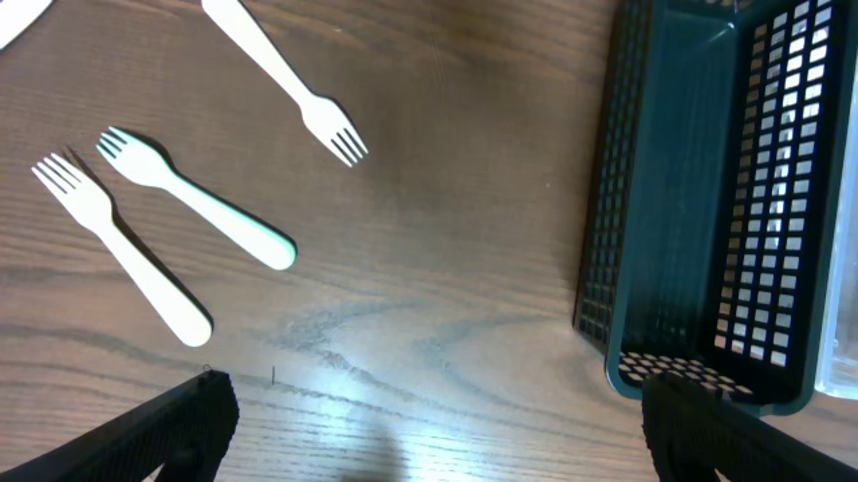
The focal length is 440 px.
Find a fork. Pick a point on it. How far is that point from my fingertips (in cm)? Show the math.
Where the fingertips would meet: pixel (428, 395), depth ≈ 9.5 cm
Fork: pixel (85, 200), depth ≈ 30.1 cm
Forward = object depth - fingertip depth = 30.1 - 9.5 = 20.6 cm
Right of the fingertips ≈ -24.2 cm
Down from the fingertips ≈ -6.3 cm
Total distance = √(forward² + right² + down²) = √(20.6² + (-24.2)² + (-6.3)²) = 32.4 cm
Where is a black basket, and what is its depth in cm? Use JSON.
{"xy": [719, 165], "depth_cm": 33.9}
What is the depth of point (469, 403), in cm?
32.5
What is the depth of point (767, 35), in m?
0.312
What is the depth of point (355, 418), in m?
0.318
